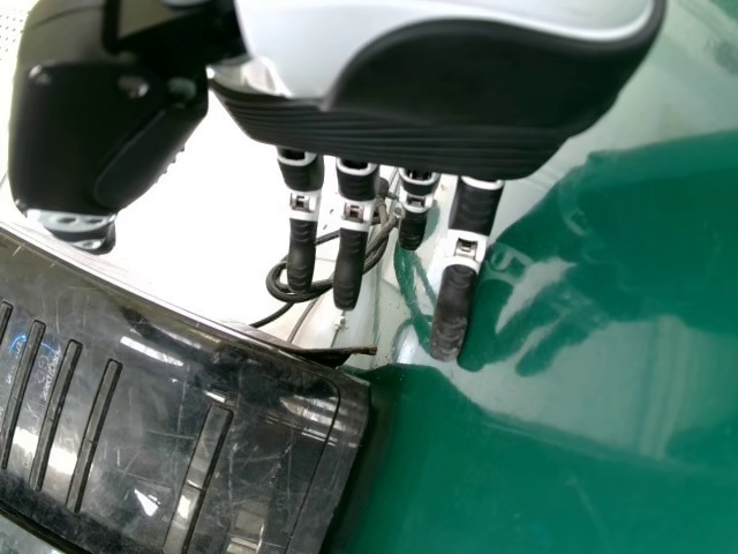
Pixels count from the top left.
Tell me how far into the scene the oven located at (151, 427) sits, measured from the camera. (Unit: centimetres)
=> 8.5
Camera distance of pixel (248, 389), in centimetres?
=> 9.3
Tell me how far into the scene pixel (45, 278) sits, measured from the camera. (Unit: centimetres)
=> 8.5
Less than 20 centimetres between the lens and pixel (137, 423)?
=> Yes.
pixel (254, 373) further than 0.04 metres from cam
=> Yes.
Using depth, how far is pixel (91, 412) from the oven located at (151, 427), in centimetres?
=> 1.5
